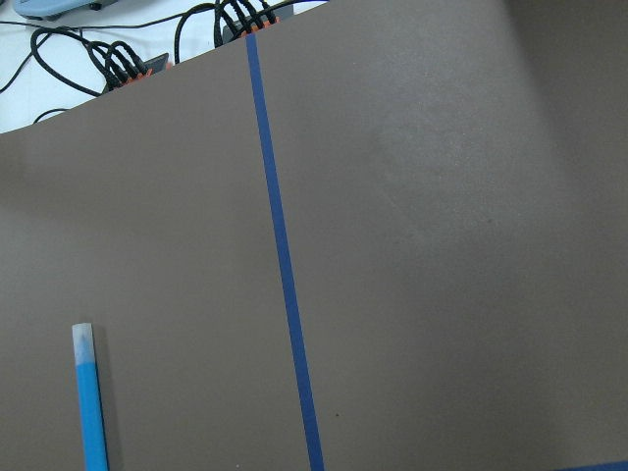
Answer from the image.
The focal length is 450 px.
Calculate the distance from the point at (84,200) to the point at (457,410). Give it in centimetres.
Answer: Approximately 38.5 centimeters
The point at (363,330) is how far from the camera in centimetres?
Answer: Approximately 33.2 centimeters
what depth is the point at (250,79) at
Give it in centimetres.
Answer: Approximately 42.1 centimeters
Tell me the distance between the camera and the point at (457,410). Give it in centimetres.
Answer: Approximately 30.0 centimeters
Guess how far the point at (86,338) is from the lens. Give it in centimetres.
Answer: Approximately 39.6 centimeters
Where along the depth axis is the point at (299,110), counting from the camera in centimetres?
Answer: Approximately 39.6 centimeters
